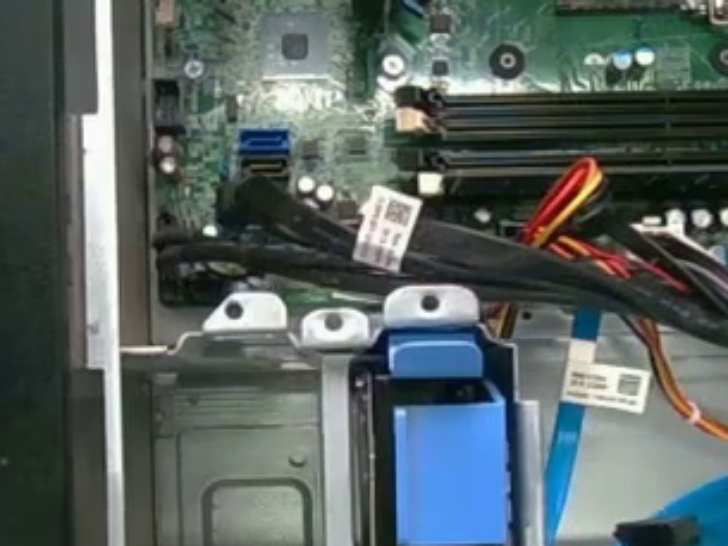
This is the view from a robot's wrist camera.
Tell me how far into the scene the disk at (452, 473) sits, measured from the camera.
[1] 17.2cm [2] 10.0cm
[1] 17.2cm
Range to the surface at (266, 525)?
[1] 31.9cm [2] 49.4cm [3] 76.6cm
[1] 31.9cm
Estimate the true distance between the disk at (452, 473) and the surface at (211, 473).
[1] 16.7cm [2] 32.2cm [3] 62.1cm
[1] 16.7cm
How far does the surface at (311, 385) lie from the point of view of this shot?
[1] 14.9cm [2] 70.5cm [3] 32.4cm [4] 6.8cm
[3] 32.4cm
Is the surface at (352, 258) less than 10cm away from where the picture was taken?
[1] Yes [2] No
[2] No
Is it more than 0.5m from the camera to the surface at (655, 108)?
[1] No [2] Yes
[1] No
